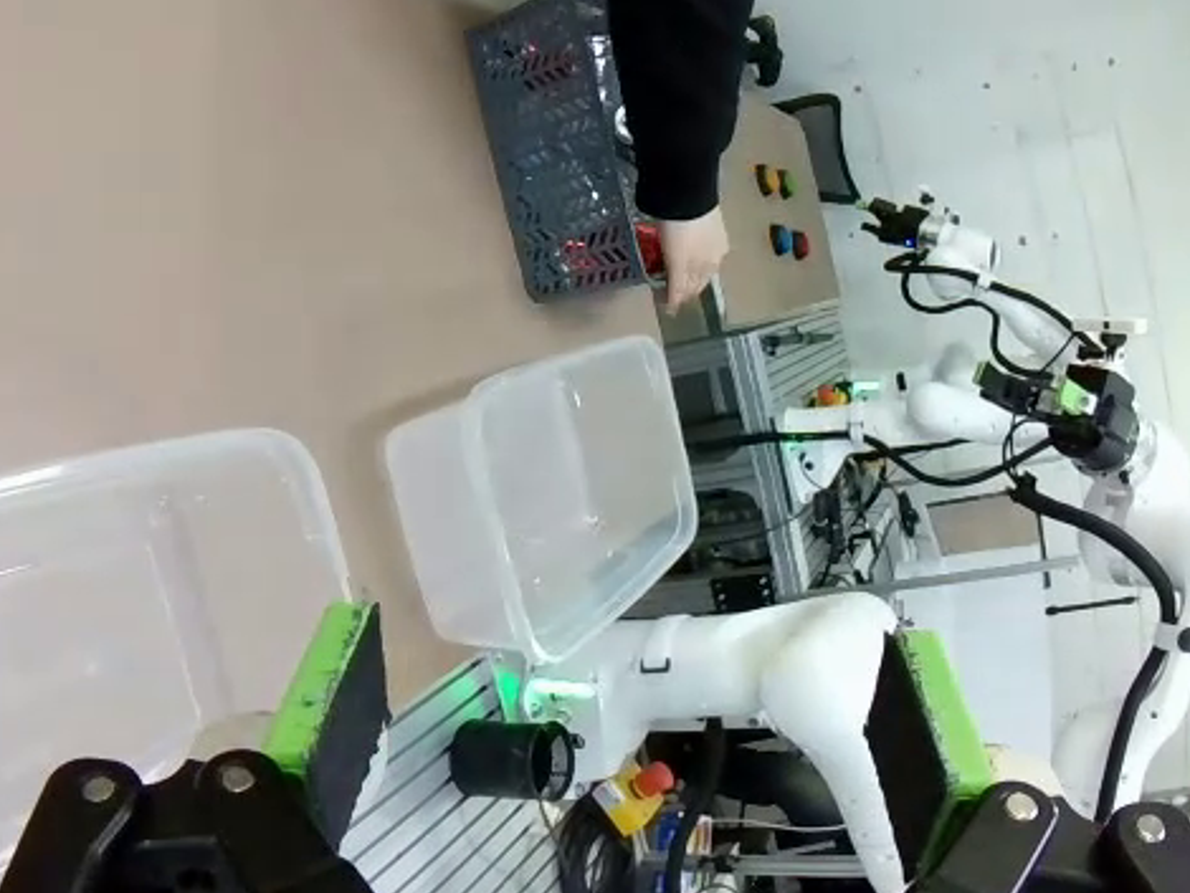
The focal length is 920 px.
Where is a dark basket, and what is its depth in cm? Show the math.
Location: (543, 64)
Opposite edges: (533, 0), (582, 292)
Span in the image = sqrt((582 - 533)^2 + (292 - 0)^2) = 296 px
Physical span: about 27.5 cm
Distance from the camera = focal length * physical span / span in the image = 920 * 27.5 / 296 = 85.5 cm
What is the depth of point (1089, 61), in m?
3.02
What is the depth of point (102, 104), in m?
0.48
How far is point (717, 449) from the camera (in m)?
2.12
